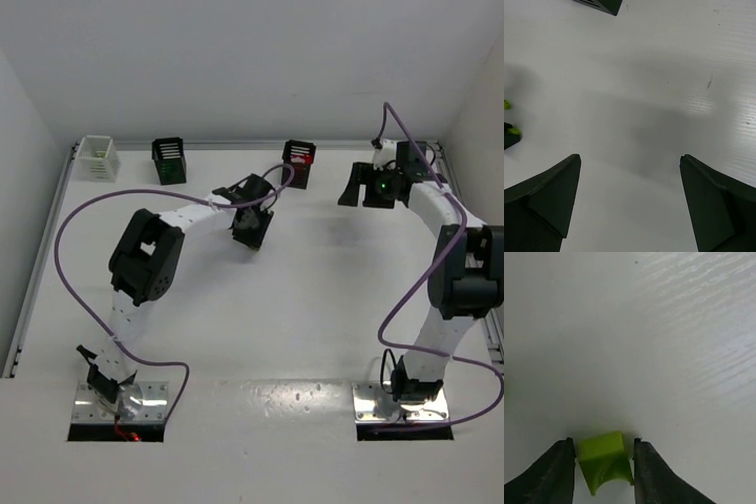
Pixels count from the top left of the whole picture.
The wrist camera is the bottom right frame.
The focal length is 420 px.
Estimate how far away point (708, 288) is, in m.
0.131
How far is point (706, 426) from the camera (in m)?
0.153
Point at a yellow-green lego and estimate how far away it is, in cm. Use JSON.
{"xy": [603, 462], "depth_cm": 14.4}
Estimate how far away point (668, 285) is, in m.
0.130
